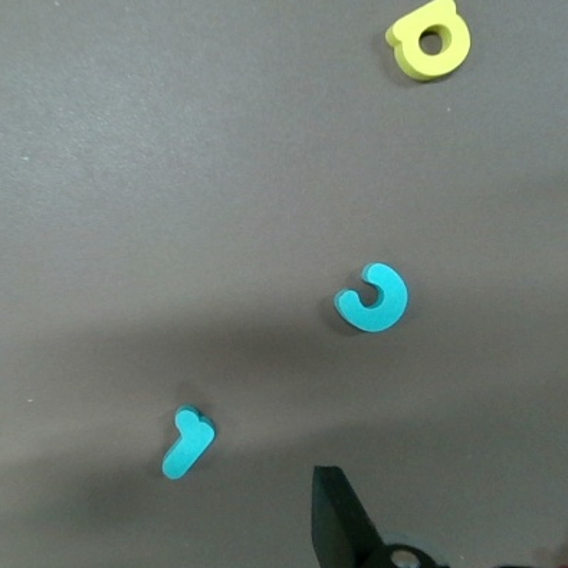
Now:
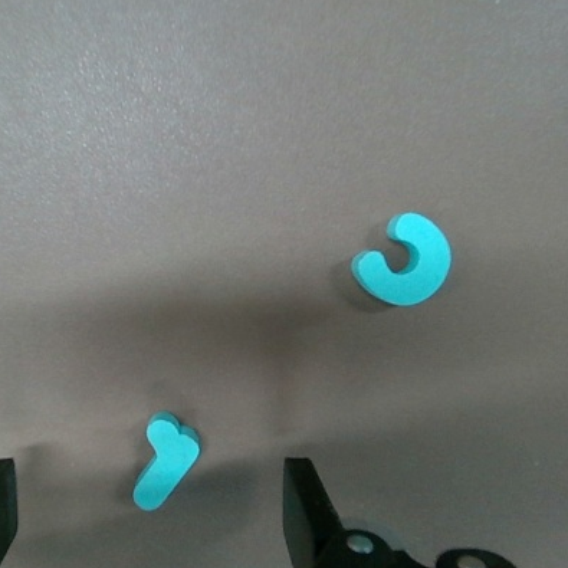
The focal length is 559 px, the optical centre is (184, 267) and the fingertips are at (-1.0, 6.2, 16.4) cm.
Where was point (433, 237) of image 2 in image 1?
[395, 282]
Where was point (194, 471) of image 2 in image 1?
[210, 450]
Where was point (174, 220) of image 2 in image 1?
[201, 261]
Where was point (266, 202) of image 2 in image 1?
[272, 249]
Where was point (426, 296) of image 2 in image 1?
[389, 325]
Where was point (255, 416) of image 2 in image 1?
[259, 410]
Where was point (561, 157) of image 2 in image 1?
[493, 226]
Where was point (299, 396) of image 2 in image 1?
[294, 396]
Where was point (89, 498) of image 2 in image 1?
[127, 469]
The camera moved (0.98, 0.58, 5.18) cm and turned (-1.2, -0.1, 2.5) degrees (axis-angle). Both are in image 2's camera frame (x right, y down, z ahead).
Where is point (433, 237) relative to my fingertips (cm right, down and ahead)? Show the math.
Same point in image 1: (395, 282)
Lens distortion: small
Without the rotation = (395, 282) rotated by (1.2, 0.1, -2.5) degrees = (396, 261)
Parallax in x = 396 − 433 = -37 px
Pixels from centre = 396 − 184 = 212 px
Depth = (focal length × move right − pixels from centre × move ahead) / parallax = (559 × 0.98 − 212 × 5.18) / (-37) = (547.82 − 1098.16) / (-37) = -550.34 / (-37) = 14.9 cm
Right of the camera = (x − centre x) × depth / focal length = (433 − 184) × 14.9 / 559 = 6.6 cm
Down from the camera = (y − centre y) × depth / focal length = (237 − 267) × 14.9 / 559 = -0.8 cm
Offset = (right, down, depth) − fingertips = (6.6, -0.8, 14.9) − (-1.0, 6.2, 16.4) = (7.6, -7.0, -1.5) cm
Would closing now pinch that exact spot? no
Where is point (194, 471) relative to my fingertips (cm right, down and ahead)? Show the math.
Same point in image 1: (210, 450)
Lens distortion: small
Without the rotation = (210, 450) rotated by (1.2, 0.1, -2.5) degrees = (218, 436)
Parallax in y = 436 − 471 = -35 px
Pixels from centre = 436 − 267 = 169 px
Depth = (focal length × move down − pixels from centre × move ahead) / parallax = (559 × 0.58 − 169 × 5.18) / (-35) = (324.22 − 875.42) / (-35) = -551.2 / (-35) = 15.7 cm
Right of the camera = (x − centre x) × depth / focal length = (194 − 184) × 15.7 / 559 = 0.3 cm
Down from the camera = (y − centre y) × depth / focal length = (471 − 267) × 15.7 / 559 = 5.7 cm
Offset = (right, down, depth) − fingertips = (0.3, 5.7, 15.7) − (-1.0, 6.2, 16.4) = (1.3, -0.5, -0.7) cm
Would closing now pinch that exact spot? yes
